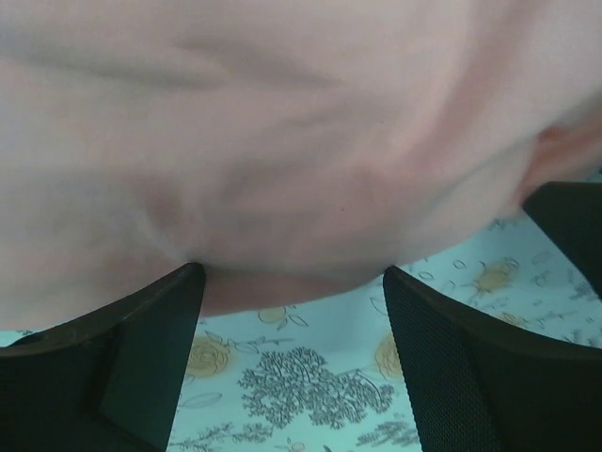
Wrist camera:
Question: How much distance separates the camera from pixel <76, 264>?
(A) 5.6 inches (B) 10.1 inches
Answer: A

Question: Could you estimate how far pixel <309, 178> is from the camera?
(A) 2.8 inches (B) 9.8 inches (C) 18.4 inches (D) 5.2 inches
Answer: D

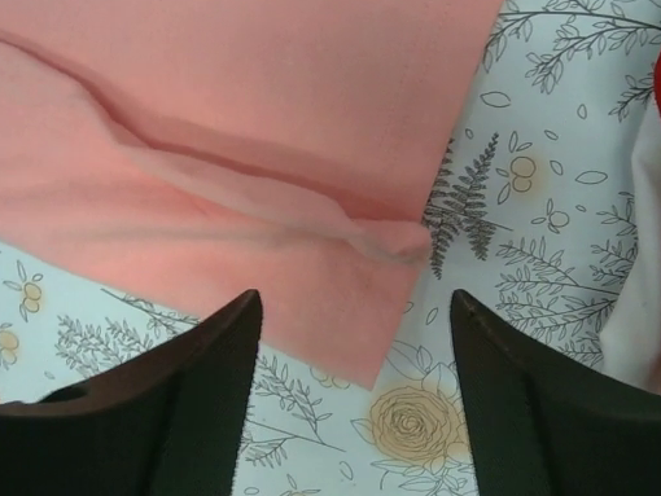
Question: How much distance separates the camera from pixel <182, 231>?
(A) 18.2 inches (B) 9.0 inches
Answer: B

Question: Could you estimate how far pixel <539, 250> is from the camera?
(A) 7.5 inches (B) 36.0 inches (C) 16.5 inches
Answer: A

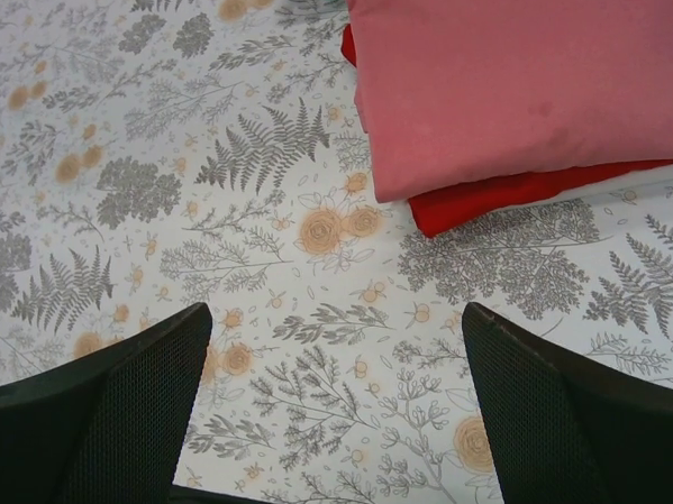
Question: How much distance separates the camera from pixel <365, 480>?
(A) 46.5 inches (B) 7.3 inches (C) 25.0 inches (D) 13.5 inches
Answer: D

Question: Could you estimate how far pixel <434, 293> is from the camera?
(A) 14.2 inches (B) 47.7 inches (C) 26.0 inches
Answer: A

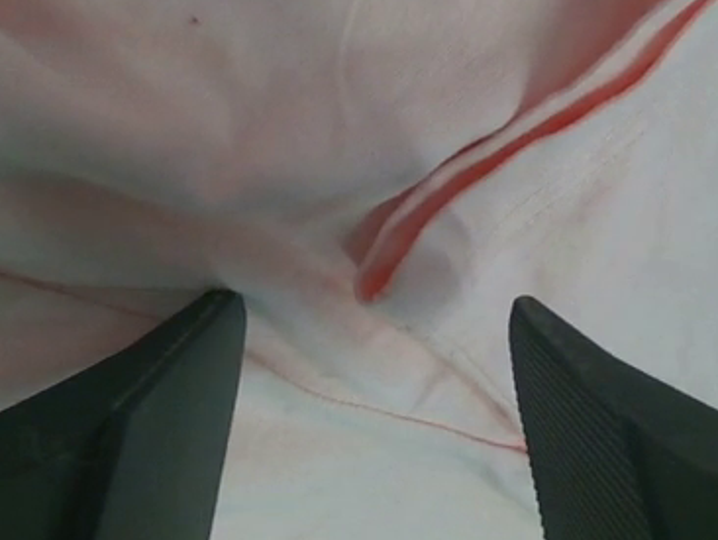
Question: How much distance separates the camera from pixel <30, 389>?
(A) 6.0 inches (B) 3.4 inches
Answer: A

Question: Could you estimate how far pixel <379, 523> is from the camera?
(A) 9.3 inches (B) 14.8 inches
Answer: A

